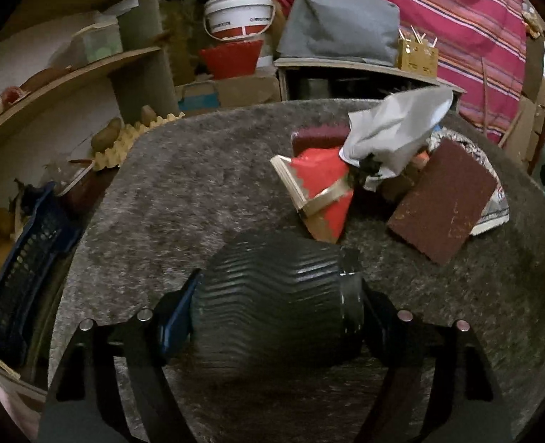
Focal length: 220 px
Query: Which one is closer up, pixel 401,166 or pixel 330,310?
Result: pixel 330,310
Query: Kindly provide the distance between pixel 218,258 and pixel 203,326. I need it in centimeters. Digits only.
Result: 3.4
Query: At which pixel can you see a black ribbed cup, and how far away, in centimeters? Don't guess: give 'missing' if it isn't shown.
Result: 278,298, 8.6 cm
